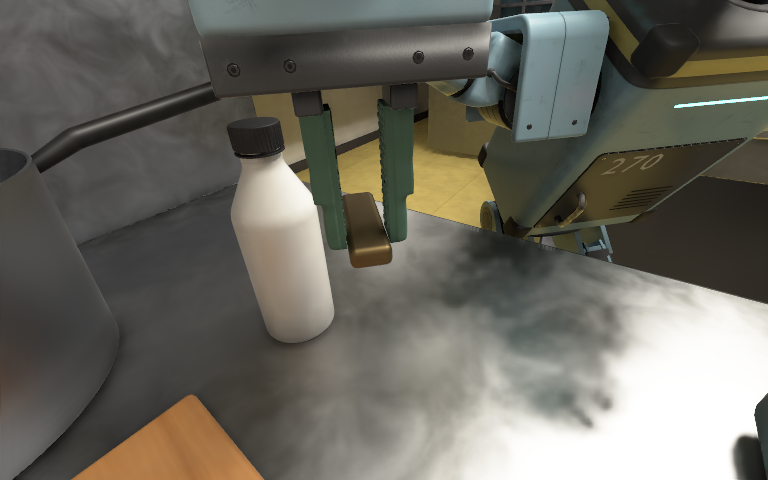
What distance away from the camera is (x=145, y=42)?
0.51m

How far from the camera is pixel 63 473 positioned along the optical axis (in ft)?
0.78

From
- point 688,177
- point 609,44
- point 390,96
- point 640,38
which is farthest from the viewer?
point 688,177

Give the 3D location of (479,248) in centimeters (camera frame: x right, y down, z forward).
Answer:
(12.7, 1.1, 45.0)

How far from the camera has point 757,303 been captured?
13.44 inches

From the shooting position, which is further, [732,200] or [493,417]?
[732,200]

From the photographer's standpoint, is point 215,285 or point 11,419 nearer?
point 11,419

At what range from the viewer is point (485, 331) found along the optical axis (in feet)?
1.08

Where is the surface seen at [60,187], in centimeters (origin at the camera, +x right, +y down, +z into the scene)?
(-45.1, -7.3, 47.2)

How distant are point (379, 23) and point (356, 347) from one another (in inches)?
10.48

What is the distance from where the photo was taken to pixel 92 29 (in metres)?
0.46

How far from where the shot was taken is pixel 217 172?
25.61 inches

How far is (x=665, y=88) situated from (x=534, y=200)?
10.42 inches

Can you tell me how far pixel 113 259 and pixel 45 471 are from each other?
0.30m

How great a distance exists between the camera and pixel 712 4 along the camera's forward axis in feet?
1.31

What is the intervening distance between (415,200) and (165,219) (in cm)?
220.2

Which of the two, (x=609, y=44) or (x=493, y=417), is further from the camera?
(x=609, y=44)

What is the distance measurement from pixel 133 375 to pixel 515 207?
2.205 ft

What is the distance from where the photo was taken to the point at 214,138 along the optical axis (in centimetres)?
62.8

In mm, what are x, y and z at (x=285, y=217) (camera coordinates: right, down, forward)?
(-75, -17, 259)

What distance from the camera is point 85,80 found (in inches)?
18.23

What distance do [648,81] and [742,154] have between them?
2.797 ft

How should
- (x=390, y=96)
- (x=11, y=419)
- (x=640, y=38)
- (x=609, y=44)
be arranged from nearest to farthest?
1. (x=390, y=96)
2. (x=11, y=419)
3. (x=640, y=38)
4. (x=609, y=44)
